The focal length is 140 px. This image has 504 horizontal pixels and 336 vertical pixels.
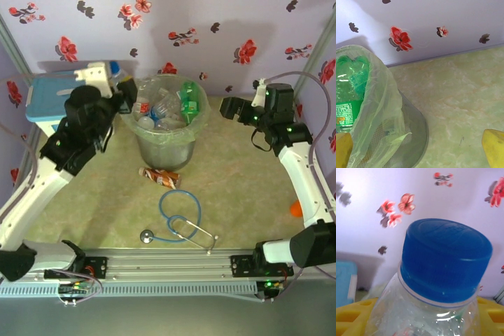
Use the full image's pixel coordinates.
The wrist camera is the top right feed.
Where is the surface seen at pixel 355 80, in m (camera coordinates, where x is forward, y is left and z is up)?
(0.197, 0.096, 0.006)

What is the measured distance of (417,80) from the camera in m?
0.529

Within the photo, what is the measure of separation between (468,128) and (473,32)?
0.305 meters

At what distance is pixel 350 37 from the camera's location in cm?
52.6

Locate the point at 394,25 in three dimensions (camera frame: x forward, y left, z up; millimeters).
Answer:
(461, 87, 199)

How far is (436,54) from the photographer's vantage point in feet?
1.829

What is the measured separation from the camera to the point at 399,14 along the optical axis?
0.424m

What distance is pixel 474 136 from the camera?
358 millimetres

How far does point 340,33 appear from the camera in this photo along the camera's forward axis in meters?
0.514

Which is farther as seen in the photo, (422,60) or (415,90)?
(422,60)

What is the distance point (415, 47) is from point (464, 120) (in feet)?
1.064

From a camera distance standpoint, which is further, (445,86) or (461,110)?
(445,86)

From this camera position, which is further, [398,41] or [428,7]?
[398,41]

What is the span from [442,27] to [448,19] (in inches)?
1.27

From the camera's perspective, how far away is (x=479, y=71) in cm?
44.4

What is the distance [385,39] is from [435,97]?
290 mm

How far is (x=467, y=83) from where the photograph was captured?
0.440m
